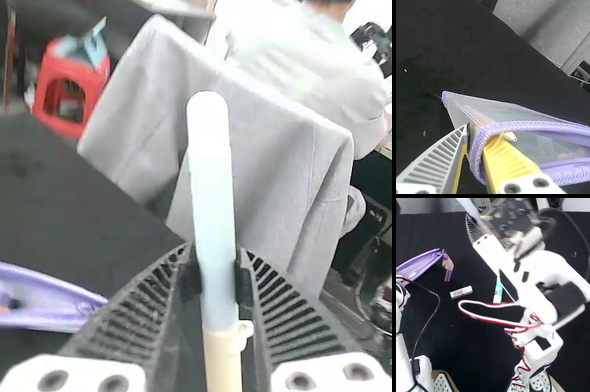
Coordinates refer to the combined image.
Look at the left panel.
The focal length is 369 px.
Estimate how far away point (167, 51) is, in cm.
70.7
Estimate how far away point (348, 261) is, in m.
1.778
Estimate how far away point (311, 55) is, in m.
0.716
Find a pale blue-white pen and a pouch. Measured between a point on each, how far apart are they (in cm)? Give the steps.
Pale blue-white pen: at (213, 212), depth: about 12.6 cm
Pouch: at (33, 298), depth: about 27.6 cm
Gap across the image: about 16.2 cm
Depth gap = 27.6 - 12.6 = 15.0 cm
Straight-line distance = sqrt(gap across the image^2 + depth gap^2) = sqrt(16.2^2 + 15.0^2) = 22.1 cm
